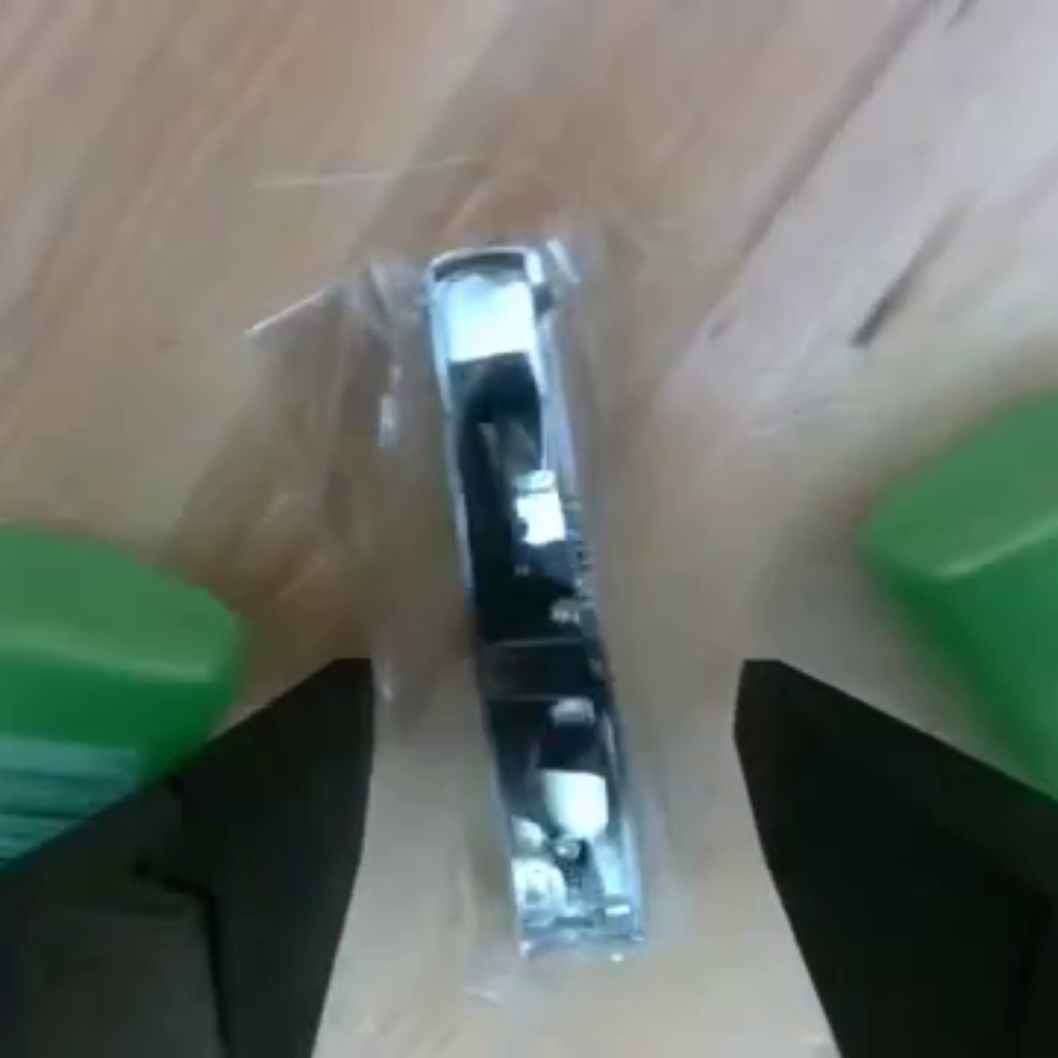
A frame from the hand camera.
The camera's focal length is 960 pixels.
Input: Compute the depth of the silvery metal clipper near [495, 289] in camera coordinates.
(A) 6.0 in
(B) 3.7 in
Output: B
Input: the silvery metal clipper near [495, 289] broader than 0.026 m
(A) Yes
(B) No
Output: B
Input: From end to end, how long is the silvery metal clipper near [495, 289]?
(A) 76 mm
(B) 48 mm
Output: A
